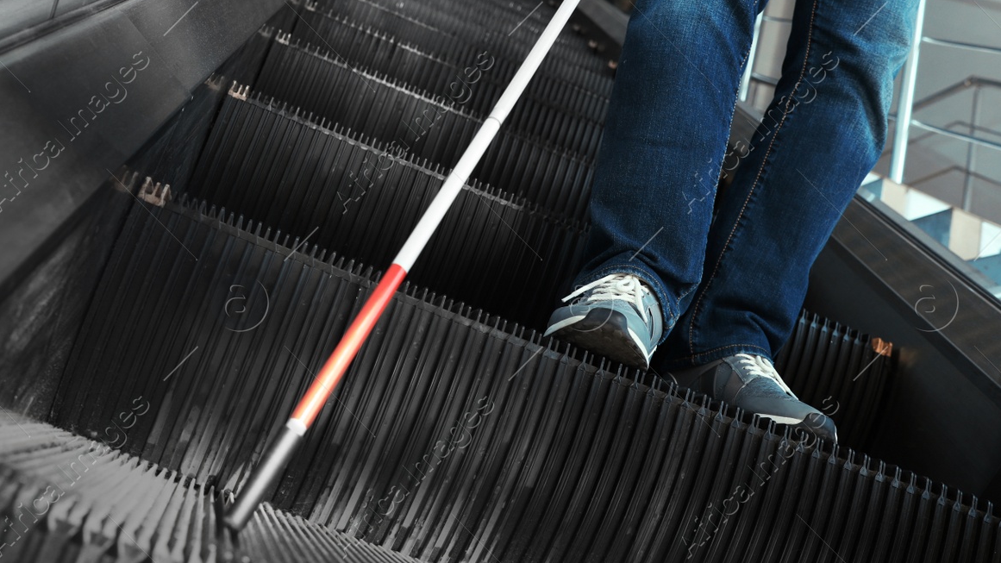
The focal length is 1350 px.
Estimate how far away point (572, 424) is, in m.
1.760
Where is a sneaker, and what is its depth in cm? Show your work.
Pixel: (756, 392)
Opposite edges: (678, 370), (837, 432)
Size in the image = √((837 − 678)² + (432 − 370)²) = 171 px
True size ≈ 25.8 cm
Distance from the camera = focal length × true size / size in the image = 1350 × 25.8 / 171 = 203.7 cm
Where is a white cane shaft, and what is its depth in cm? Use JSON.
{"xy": [534, 57], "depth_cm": 195.4}
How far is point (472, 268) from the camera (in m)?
2.459
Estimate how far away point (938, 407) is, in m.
2.322
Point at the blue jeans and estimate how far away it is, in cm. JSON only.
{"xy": [830, 52], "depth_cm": 234.3}
